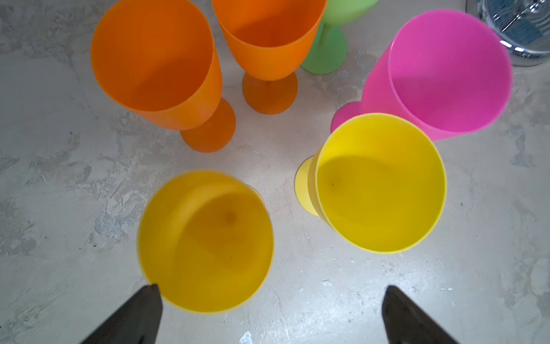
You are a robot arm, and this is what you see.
What's the depth of the surface at (285, 239) in this frame?
Options: 110.5 cm | 31.8 cm | 59.3 cm
31.8 cm
What's the distance from my viewpoint to the surface at (103, 82)?
Options: 30.0 cm | 15.8 cm | 8.3 cm | 56.9 cm
15.8 cm
Find the distance between the surface at (272, 130) and the camera.
Options: 19.3 cm | 32.7 cm | 55.6 cm | 11.4 cm
32.7 cm
How far off is the surface at (285, 239) from the surface at (79, 290)?
Options: 98.8 cm | 192.1 cm | 50.8 cm | 26.1 cm
26.1 cm
How far back from the lens is the surface at (156, 309)?
Options: 4.5 cm | 9.6 cm
9.6 cm
From where this photo was taken, how far away is the surface at (79, 290)?
Options: 30.8 cm | 74.0 cm | 47.7 cm | 114.6 cm
30.8 cm
What's the camera's distance to the surface at (503, 227)?
Options: 15.5 cm | 32.9 cm
32.9 cm
What depth does the camera see the surface at (53, 159) at?
Options: 31.8 cm | 65.4 cm | 134.7 cm | 277.2 cm
31.8 cm
